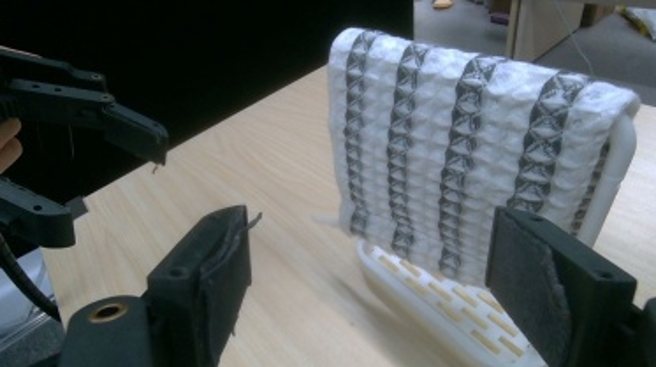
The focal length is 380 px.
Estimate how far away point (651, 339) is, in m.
0.06
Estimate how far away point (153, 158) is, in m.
0.24
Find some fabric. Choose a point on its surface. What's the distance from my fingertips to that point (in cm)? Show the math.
Where the fingertips would meet: pixel (363, 226), depth ≈ 11.2 cm
Fabric: pixel (470, 130), depth ≈ 16.4 cm
Forward = object depth − fingertip depth = 16.4 − 11.2 = 5.2 cm
Right of the fingertips ≈ 5.0 cm
Down from the fingertips ≈ -3.8 cm
Total distance = √(forward² + right² + down²) = √(5.2² + 5.0² + (-3.8)²) = 8.2 cm
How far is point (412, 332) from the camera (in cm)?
28.4
